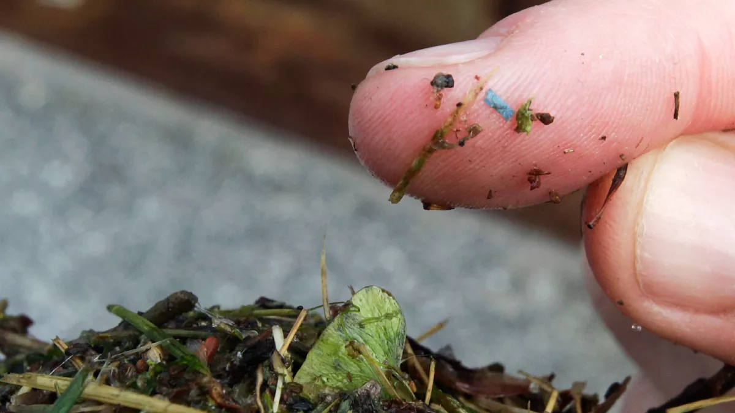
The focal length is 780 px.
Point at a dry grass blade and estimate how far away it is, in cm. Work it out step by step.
Position in the image: (438, 139)
Opposite edges: (390, 200), (496, 68)
Apparent span = sqrt((496 - 390)^2 + (200 - 68)^2) = 169 px
True span ≈ 1.7 cm
Distance = focal length * true span / apparent span = 780 * 1.7 / 169 = 7.8 cm
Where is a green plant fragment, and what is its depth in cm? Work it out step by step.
Position in the image: (357, 348)
Opposite edges: (310, 398), (397, 303)
Apparent span = sqrt((397 - 310)^2 + (398 - 303)^2) = 129 px
True span ≈ 1.1 cm
Distance = focal length * true span / apparent span = 780 * 1.1 / 129 = 6.7 cm
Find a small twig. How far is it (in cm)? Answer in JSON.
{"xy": [324, 280], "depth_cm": 7.8}
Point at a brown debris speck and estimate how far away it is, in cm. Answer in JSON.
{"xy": [610, 193], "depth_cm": 8.3}
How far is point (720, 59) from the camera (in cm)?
8.3
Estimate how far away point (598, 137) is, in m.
0.081
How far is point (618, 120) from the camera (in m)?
0.081
